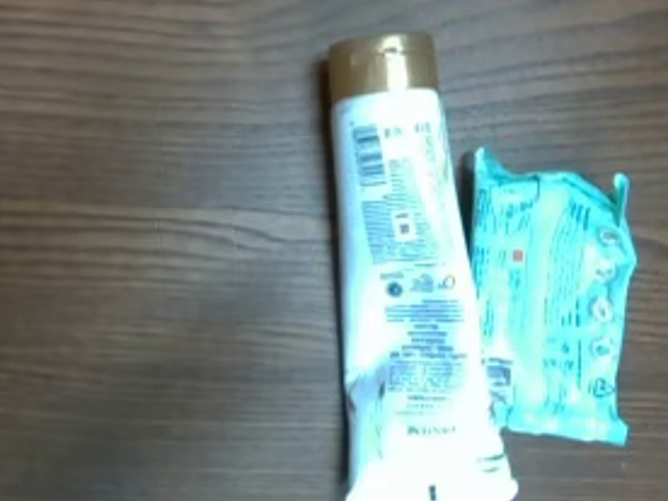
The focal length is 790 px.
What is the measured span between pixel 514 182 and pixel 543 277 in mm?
45

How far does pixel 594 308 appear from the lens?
36.1 cm

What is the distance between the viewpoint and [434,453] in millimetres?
344

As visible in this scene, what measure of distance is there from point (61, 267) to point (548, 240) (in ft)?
0.722

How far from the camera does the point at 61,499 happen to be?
353 millimetres

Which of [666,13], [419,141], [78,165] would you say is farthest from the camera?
[666,13]

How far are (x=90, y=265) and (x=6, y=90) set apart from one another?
87 mm

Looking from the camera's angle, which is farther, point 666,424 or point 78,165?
point 666,424

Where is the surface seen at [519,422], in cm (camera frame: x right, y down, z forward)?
(8.4, 7.8, 36.2)

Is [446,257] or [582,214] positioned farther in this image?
[582,214]

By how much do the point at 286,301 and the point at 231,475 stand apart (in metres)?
0.084

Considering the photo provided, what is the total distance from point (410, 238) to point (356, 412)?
8.4cm

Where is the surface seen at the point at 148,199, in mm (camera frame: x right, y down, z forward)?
(-85, -23, 358)

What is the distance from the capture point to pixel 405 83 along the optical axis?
329mm

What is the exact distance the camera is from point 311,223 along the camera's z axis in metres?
0.369

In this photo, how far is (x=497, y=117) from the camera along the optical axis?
38.2 cm

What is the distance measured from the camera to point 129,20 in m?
0.356

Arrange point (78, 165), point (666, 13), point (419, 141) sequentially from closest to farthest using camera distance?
point (419, 141), point (78, 165), point (666, 13)

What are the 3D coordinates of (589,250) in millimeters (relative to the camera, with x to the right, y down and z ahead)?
(116, 0, 359)

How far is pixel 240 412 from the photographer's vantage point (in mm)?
365

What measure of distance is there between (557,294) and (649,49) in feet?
0.452

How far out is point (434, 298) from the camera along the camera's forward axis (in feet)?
1.106

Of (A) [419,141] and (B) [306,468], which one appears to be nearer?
(A) [419,141]
